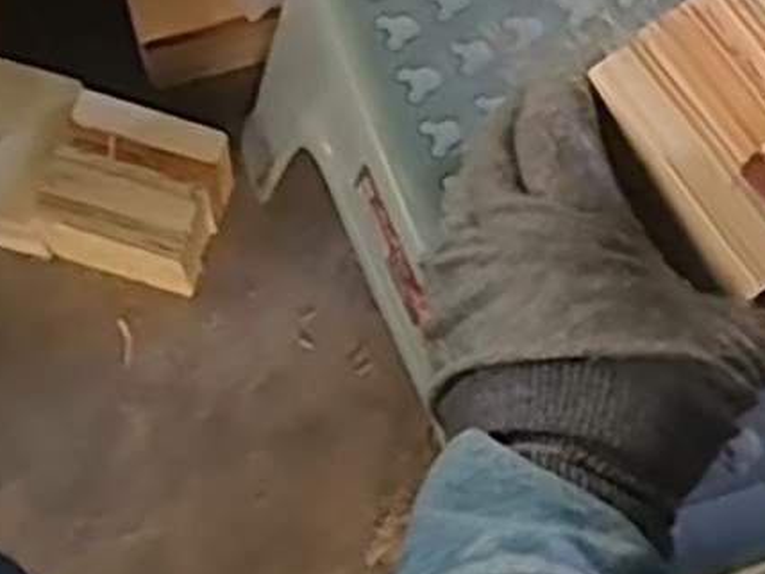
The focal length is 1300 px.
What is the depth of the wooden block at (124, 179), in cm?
78.9
